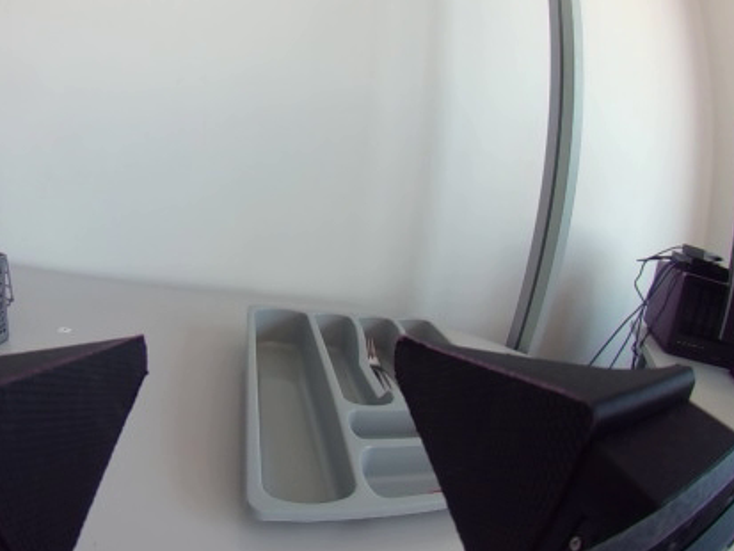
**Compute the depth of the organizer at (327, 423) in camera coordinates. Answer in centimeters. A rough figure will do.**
38 centimeters from the camera.

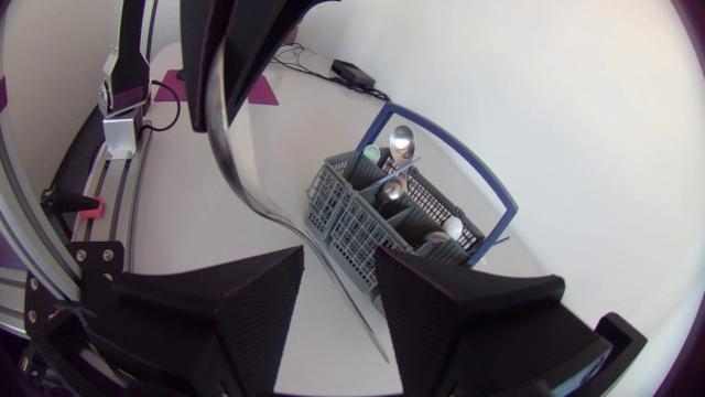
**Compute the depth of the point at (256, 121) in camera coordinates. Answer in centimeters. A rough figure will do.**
55 centimeters from the camera.

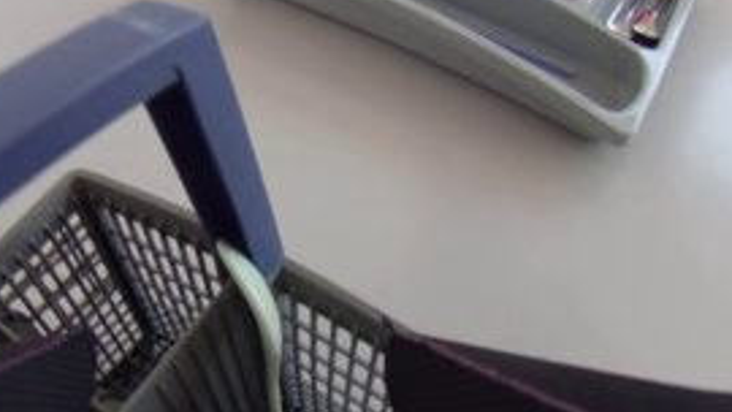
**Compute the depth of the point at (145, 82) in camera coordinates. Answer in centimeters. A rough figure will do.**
9 centimeters from the camera.

